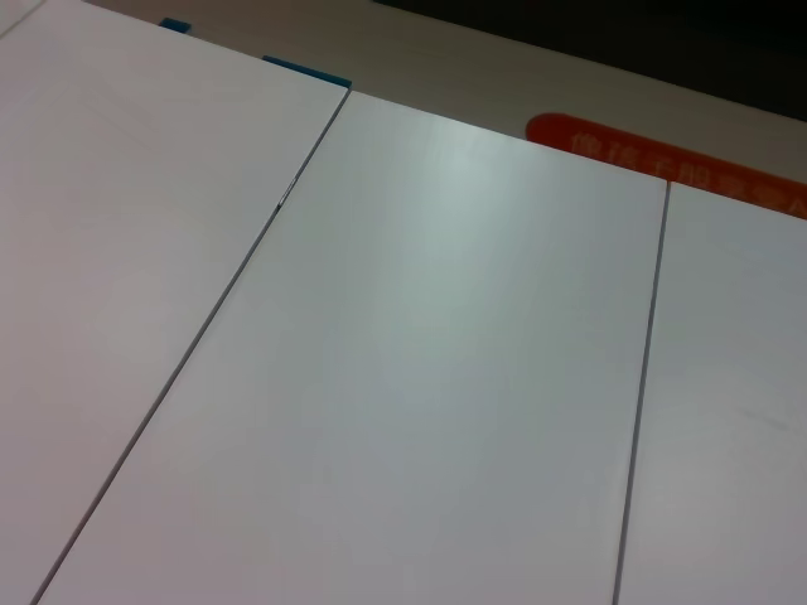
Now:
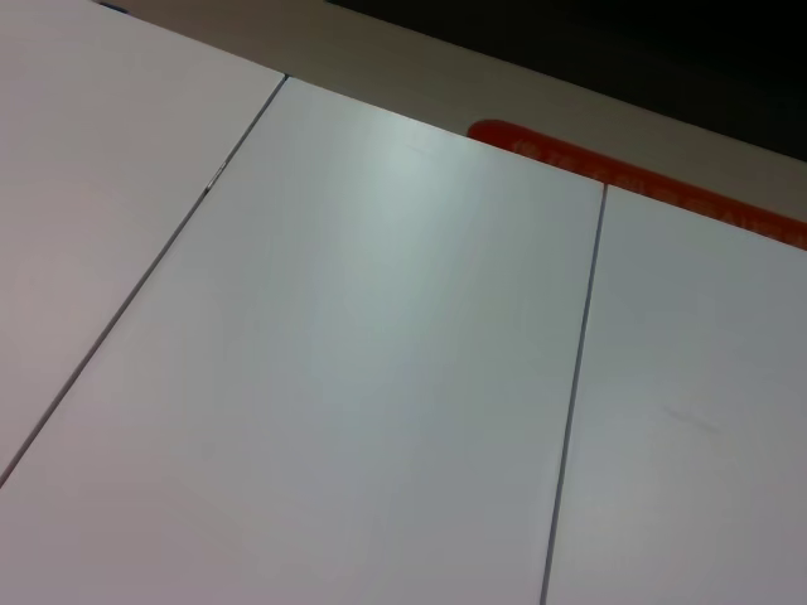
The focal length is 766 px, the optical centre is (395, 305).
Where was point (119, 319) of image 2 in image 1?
[203, 333]
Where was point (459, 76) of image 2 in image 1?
[516, 70]
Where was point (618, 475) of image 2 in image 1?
[688, 477]
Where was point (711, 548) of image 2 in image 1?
[783, 548]
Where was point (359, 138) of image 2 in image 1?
[422, 148]
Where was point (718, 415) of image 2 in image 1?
[788, 414]
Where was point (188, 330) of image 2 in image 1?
[267, 342]
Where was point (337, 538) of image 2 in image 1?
[413, 539]
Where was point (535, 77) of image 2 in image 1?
[593, 68]
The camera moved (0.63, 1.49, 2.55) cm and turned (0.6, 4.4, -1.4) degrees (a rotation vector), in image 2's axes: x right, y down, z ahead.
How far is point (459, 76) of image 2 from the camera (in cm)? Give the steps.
Match in image 1: (516, 70)
Lens distortion: small
Without the rotation = (516, 70) rotated by (-0.6, -4.4, 1.4) degrees = (462, 83)
Disparity in y = 83 - 76 = 7 px, too small to triangulate
Estimated depth ≈ 224.1 cm
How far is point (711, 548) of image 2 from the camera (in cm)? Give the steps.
Match in image 1: (783, 548)
Lens distortion: small
Without the rotation = (783, 548) rotated by (-0.6, -4.4, 1.4) degrees = (707, 557)
Disparity in y = 557 - 548 = 9 px, too small to triangulate
Estimated depth ≈ 61.3 cm
